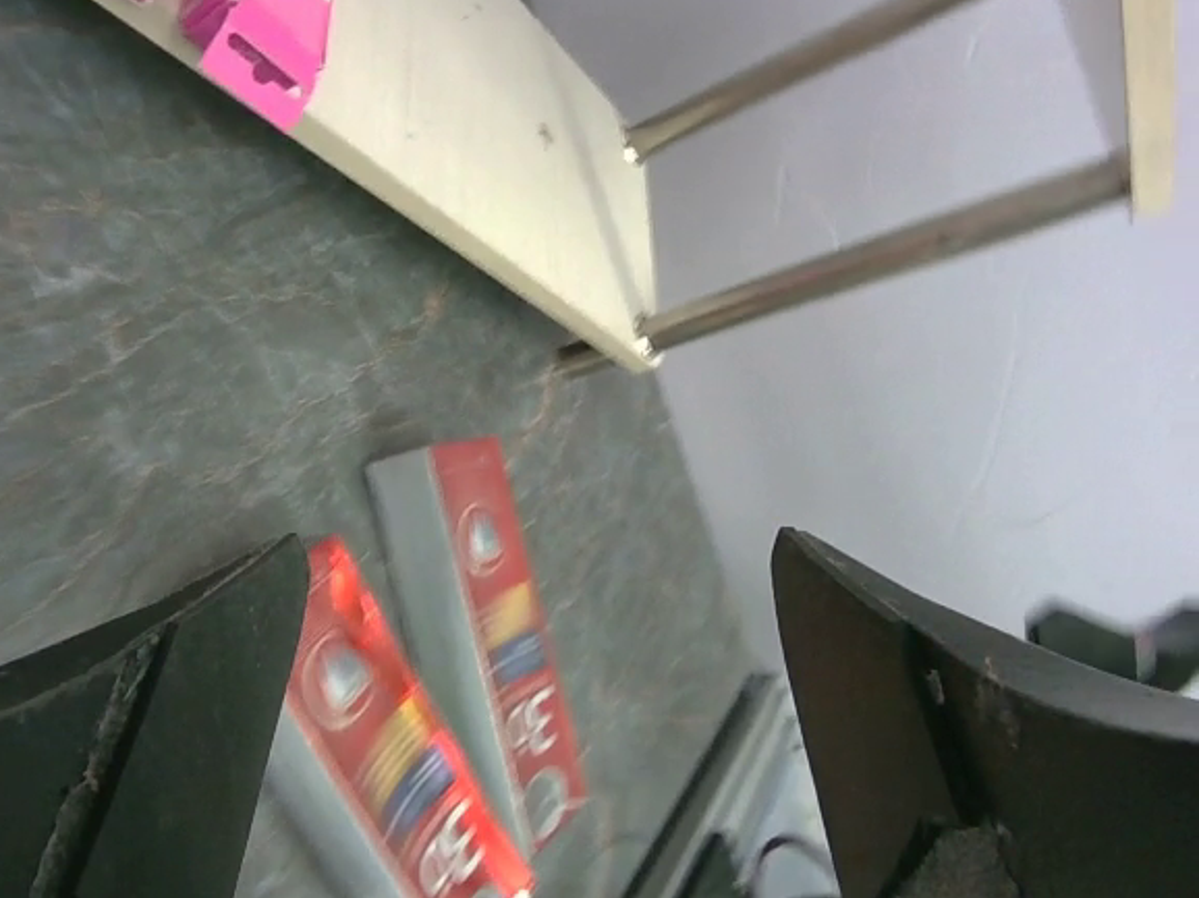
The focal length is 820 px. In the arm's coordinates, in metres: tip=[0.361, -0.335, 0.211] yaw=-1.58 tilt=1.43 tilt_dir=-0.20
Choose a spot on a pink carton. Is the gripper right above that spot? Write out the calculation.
Pink carton: at (256, 13)
Spot straight below the gripper: (48, 679)
Gap right in the image ≈ -0.030 m (measured in the arm's xy plane; from this camera angle, the point appears right of the landing spot)
Gap up in the image ≈ 0.201 m
Image right, in the arm's axes = (cos(yaw), sin(yaw)) = (cos(-1.58), sin(-1.58)) = (-0.009, -1.000)
Image up, in the arm's axes = (-sin(yaw), cos(yaw)) = (1.000, -0.009)
Move = gap right × image right + gap up × image up = -0.030 × (-0.009, -1.000) + 0.201 × (1.000, -0.009) = (0.201, 0.028) m
Goal = tip + move = (0.361, -0.335) + (0.201, 0.028) = (0.562, -0.307) m
Distance to move = √(0.201² + 0.028²) = 0.203 m
Lined up (within 0.02 m)? 0.203 ≥ 0.02, so no
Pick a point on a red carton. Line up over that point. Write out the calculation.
Red carton: at (473, 616)
Spot straight below the gripper: (48, 679)
Gap right in the image ≈ 0.161 m
Gap up in the image ≈ 0.047 m
Image right, in the arm's axes = (cos(yaw), sin(yaw)) = (cos(-1.58), sin(-1.58)) = (-0.009, -1.000)
Image up, in the arm's axes = (-sin(yaw), cos(yaw)) = (1.000, -0.009)
Move = gap right × image right + gap up × image up = 0.161 × (-0.009, -1.000) + 0.047 × (1.000, -0.009) = (0.046, -0.161) m
Goal = tip + move = (0.361, -0.335) + (0.046, -0.161) = (0.407, -0.496) m
Distance to move = √(0.046² + (-0.161)²) = 0.167 m
Lined up already (within 0.02 m)? 0.167 ≥ 0.02, so no
